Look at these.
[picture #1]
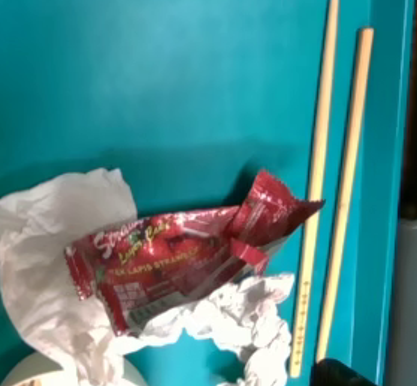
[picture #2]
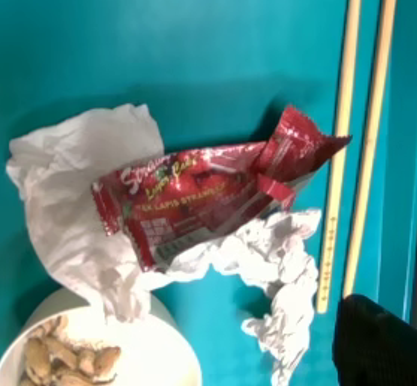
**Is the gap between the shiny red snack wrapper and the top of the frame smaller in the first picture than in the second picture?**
no

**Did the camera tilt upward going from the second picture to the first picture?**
yes

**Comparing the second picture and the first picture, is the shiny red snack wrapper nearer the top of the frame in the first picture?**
no

